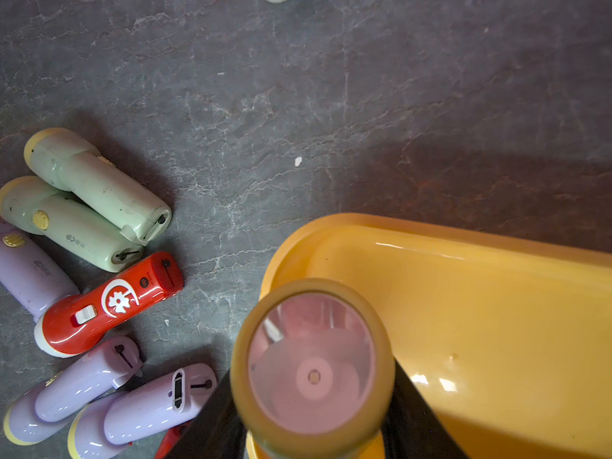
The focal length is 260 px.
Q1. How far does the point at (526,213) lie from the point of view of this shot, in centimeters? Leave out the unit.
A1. 16.7

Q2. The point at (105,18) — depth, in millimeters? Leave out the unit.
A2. 243

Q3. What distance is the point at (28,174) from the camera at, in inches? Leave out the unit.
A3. 10.9

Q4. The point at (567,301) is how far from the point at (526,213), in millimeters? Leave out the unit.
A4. 57

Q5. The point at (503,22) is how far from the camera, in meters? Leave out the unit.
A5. 0.165

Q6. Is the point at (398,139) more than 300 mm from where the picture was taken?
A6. no

